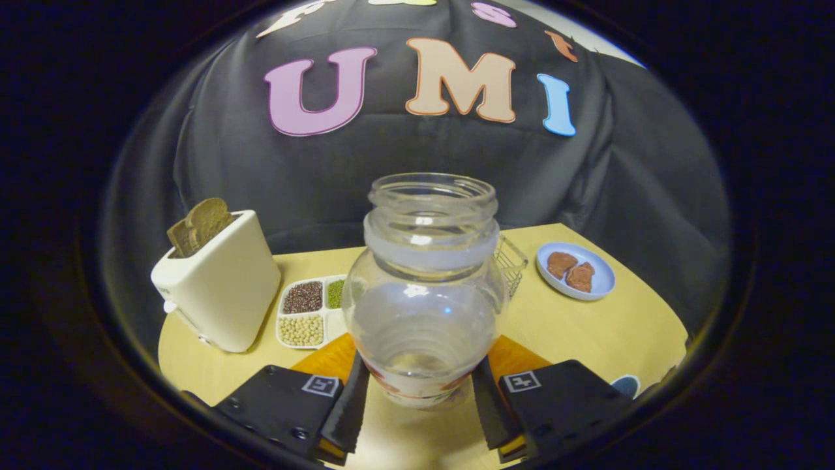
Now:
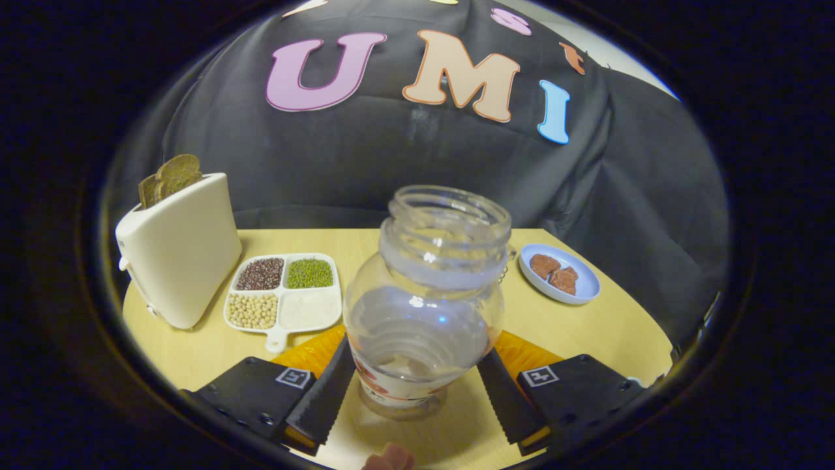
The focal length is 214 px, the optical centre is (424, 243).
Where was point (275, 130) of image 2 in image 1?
[289, 156]
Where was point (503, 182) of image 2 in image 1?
[517, 181]
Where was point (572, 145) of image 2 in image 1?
[580, 135]
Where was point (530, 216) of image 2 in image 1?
[547, 211]
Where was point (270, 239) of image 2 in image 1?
[305, 263]
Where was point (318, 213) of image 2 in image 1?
[345, 229]
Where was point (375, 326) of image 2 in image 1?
moved
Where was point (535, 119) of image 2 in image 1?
[540, 115]
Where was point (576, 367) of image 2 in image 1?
[562, 373]
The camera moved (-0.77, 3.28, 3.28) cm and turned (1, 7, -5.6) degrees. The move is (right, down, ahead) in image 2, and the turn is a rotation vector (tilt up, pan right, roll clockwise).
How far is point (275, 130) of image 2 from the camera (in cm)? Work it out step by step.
Match in image 1: (289, 156)
Lens distortion: too large to triangulate
Depth by eye ≈ 34.6 cm
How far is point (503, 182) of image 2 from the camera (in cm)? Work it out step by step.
Match in image 1: (517, 181)
Lens distortion: too large to triangulate
Depth by eye ≈ 60.5 cm
